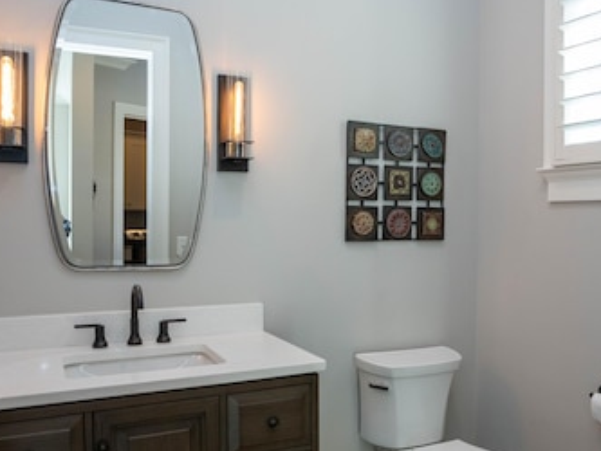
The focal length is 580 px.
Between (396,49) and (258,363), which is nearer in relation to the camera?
(258,363)

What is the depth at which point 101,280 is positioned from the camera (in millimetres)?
2129

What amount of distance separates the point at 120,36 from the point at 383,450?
1.98 m

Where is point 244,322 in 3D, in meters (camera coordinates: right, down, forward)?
(-0.21, 0.38, 2.29)

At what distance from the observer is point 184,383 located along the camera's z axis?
168 cm

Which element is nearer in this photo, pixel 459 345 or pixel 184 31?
pixel 184 31

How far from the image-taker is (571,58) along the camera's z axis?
87.8 inches

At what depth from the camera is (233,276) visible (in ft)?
7.56

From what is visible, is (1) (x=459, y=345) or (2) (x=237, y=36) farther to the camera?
(1) (x=459, y=345)

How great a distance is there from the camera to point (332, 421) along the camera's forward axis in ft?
8.14

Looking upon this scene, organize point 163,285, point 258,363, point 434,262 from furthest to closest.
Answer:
point 434,262 > point 163,285 > point 258,363

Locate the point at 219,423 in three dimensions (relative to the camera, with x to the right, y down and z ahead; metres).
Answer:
(-0.23, 0.58, 1.73)

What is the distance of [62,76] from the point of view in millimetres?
2075

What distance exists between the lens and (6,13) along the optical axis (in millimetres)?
2005

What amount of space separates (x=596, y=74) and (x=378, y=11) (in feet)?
3.16

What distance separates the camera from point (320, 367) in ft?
6.05

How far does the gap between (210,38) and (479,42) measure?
1.30 m

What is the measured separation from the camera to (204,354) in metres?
2.08

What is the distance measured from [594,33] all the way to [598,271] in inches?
35.8

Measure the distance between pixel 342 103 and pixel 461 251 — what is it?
0.91m

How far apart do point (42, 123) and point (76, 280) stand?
539mm

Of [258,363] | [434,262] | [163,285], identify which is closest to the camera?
[258,363]

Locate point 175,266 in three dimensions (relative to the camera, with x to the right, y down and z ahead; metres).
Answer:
(-0.45, 0.15, 2.22)
